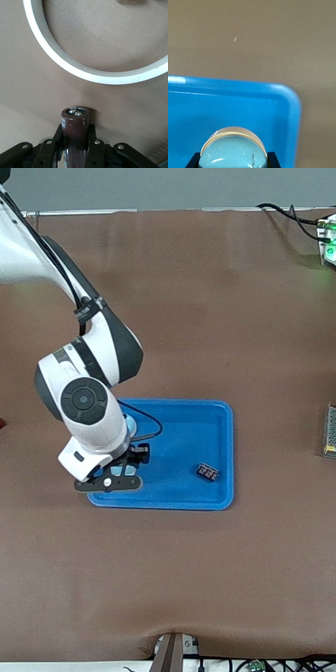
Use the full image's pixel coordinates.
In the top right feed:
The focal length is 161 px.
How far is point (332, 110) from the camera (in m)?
0.247
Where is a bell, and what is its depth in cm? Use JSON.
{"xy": [232, 164], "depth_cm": 11.8}
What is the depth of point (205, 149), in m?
0.137
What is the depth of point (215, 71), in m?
0.245
